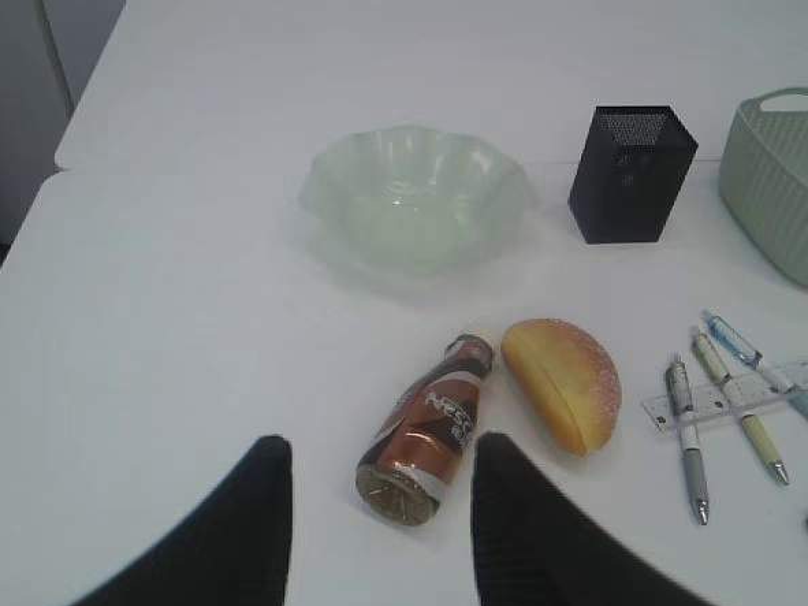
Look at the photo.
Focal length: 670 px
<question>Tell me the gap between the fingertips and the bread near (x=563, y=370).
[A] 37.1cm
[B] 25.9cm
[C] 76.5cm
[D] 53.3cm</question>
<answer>A</answer>
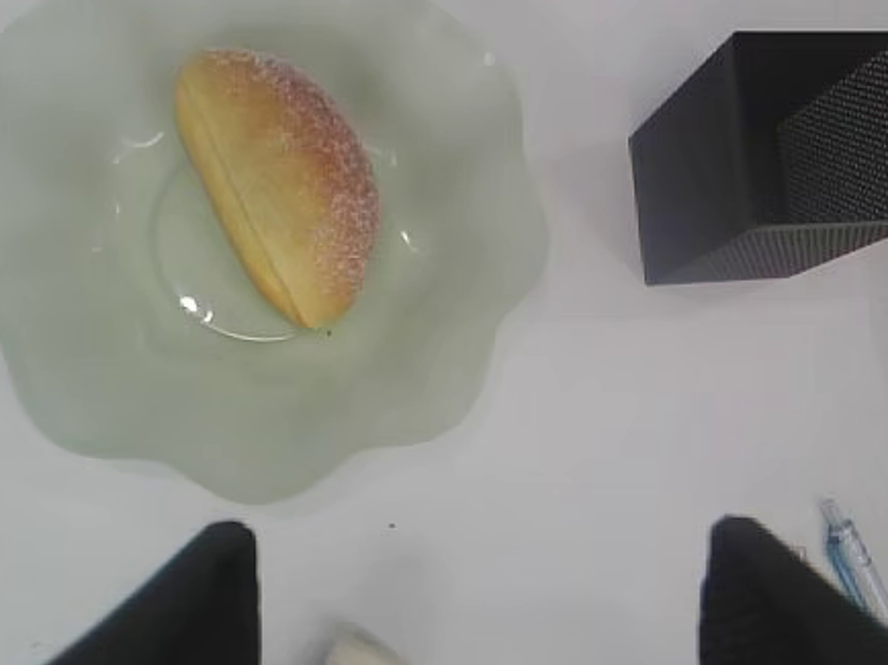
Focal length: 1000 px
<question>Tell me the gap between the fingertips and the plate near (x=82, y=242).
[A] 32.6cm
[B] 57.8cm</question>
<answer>A</answer>
